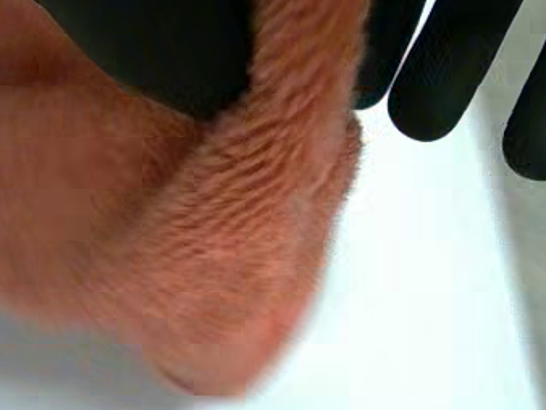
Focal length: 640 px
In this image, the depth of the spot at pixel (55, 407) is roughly 9 inches.
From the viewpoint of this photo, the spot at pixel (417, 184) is 17 inches away.
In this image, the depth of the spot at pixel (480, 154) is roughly 20 inches.
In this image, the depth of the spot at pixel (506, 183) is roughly 21 inches.
